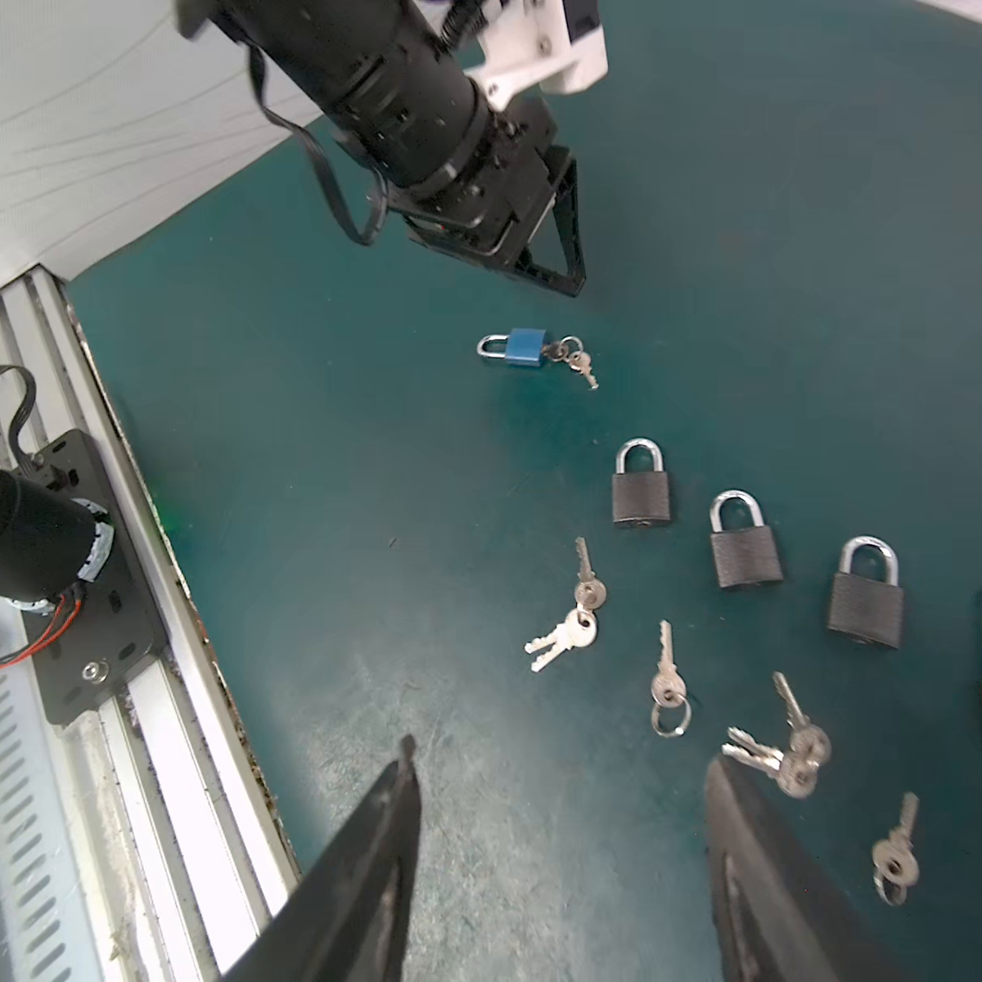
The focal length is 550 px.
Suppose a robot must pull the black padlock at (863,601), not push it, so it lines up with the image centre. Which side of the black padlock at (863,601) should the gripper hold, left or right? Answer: left
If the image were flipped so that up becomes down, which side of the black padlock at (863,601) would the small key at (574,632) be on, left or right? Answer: left
